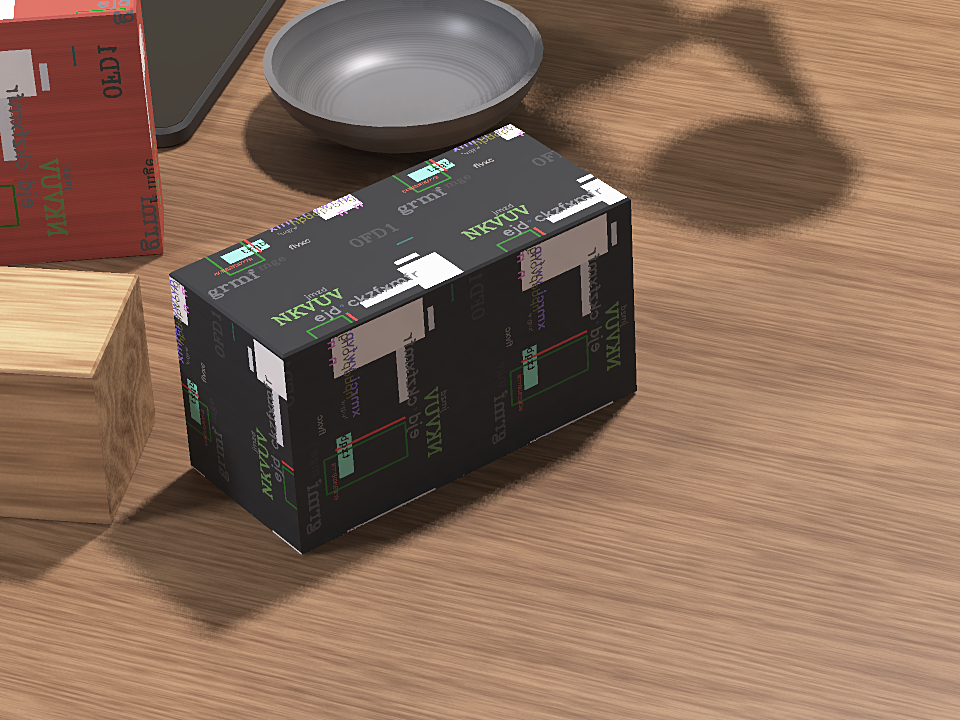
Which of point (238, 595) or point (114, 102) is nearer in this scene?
point (238, 595)

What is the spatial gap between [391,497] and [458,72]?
25.5 centimetres

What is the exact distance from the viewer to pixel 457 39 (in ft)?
4.471

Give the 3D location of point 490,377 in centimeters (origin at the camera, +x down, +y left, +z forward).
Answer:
(0.5, -0.3, 115.0)

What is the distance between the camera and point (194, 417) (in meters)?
1.157

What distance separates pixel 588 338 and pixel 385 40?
0.234 metres

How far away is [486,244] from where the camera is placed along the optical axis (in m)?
1.136

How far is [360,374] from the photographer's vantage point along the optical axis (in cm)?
111.5

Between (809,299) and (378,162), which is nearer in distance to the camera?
(809,299)

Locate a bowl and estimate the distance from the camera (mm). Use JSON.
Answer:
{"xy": [403, 70], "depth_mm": 1360}

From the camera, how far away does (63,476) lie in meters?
1.143

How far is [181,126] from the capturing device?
1.330 metres

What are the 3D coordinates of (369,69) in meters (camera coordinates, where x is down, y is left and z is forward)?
(-0.104, 0.039, 1.360)

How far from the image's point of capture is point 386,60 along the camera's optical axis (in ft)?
4.473

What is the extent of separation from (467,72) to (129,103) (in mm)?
159

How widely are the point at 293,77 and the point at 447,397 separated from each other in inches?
9.24

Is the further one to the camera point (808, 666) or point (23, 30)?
point (23, 30)

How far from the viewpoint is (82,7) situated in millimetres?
1225
